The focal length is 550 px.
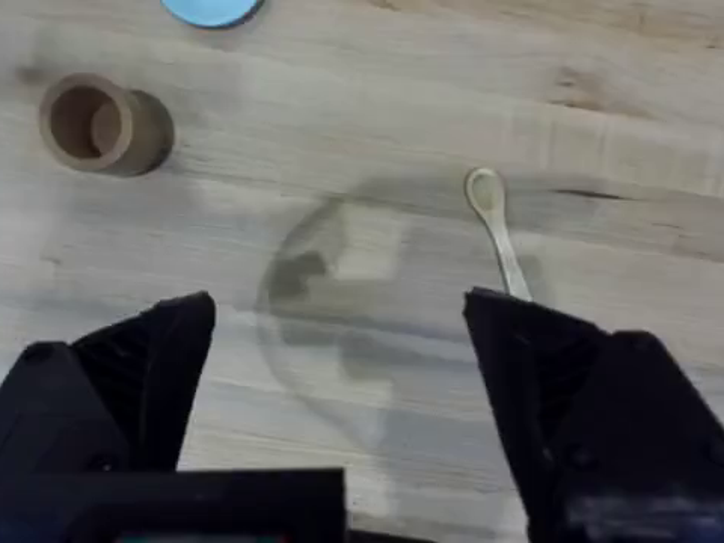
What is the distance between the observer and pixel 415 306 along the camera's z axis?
1.331 ft

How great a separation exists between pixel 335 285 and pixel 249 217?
0.259 ft

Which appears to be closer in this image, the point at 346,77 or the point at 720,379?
the point at 346,77

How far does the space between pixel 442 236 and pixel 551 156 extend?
0.095 metres

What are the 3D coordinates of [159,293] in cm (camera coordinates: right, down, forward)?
(-14.7, 1.6, 39.4)

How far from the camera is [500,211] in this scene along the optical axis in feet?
1.309

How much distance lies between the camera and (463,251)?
0.403m

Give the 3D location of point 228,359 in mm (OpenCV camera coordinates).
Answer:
(-98, 65, 402)

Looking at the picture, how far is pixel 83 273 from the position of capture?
39.0 centimetres

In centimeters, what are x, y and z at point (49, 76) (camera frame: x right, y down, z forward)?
(-21.8, -13.7, 37.3)

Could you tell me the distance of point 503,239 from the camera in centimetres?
40.2

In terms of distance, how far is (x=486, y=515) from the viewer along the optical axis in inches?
16.80

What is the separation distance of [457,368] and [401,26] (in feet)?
0.813

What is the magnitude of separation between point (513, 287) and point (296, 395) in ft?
0.584

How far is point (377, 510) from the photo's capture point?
42.2 centimetres

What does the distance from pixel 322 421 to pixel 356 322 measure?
8.0cm

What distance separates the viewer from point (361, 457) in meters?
0.416

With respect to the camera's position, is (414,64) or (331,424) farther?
(331,424)

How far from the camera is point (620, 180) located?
40.3 cm

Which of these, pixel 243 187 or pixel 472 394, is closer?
pixel 243 187

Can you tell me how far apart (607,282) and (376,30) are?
245 millimetres
